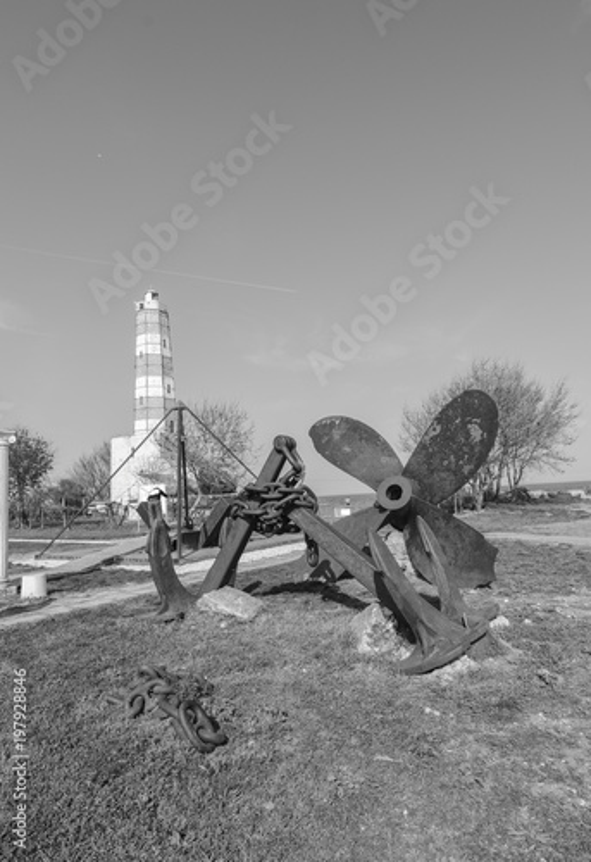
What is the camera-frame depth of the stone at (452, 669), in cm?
466.0
